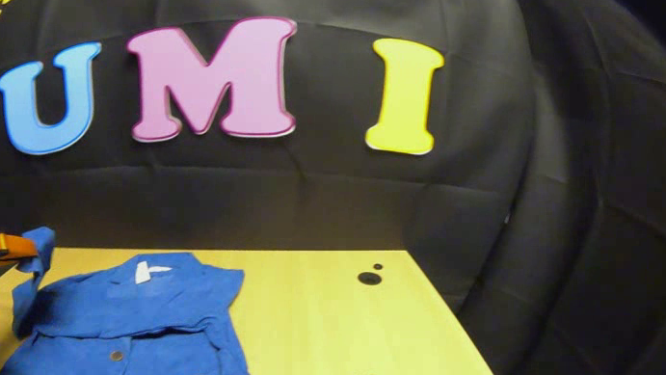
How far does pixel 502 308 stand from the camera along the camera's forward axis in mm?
788

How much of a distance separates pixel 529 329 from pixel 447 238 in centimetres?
40.5

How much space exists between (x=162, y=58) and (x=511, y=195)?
100.6 centimetres

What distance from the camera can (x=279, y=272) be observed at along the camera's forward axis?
0.679m

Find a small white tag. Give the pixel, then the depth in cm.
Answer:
(144, 273), 59.0 cm

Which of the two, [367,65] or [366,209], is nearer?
[367,65]

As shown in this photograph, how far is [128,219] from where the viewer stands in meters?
0.687

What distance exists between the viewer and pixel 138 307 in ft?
1.517

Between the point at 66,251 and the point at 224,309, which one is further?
the point at 66,251

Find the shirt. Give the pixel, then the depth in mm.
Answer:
(132, 361), 326 mm

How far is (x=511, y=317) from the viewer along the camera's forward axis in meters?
0.750

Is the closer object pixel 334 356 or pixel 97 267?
pixel 334 356

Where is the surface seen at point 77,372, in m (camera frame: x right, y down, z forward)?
(-0.383, 0.297, 0.262)

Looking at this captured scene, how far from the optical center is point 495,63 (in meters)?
0.713

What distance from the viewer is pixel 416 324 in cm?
52.6

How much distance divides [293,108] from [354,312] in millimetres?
509

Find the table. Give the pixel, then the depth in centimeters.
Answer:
(333,352), 43.4 centimeters

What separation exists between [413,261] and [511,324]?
40.4 centimetres

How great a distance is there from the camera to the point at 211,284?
57.7 centimetres

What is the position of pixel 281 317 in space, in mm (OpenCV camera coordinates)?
(-90, 269, 514)
